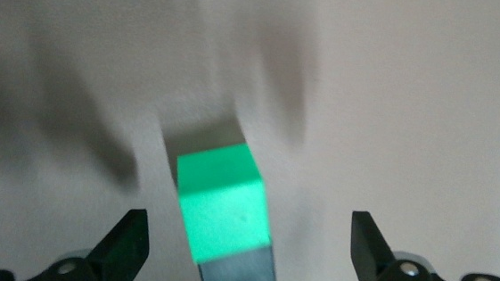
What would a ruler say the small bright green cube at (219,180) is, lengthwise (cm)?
~4.6 centimetres.
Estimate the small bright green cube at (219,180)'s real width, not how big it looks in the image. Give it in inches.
~1.3 inches.
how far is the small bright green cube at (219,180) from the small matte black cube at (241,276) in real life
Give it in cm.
~4.8 centimetres.
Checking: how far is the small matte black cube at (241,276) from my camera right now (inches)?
~6.0 inches.
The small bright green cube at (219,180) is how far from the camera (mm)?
~139 millimetres.
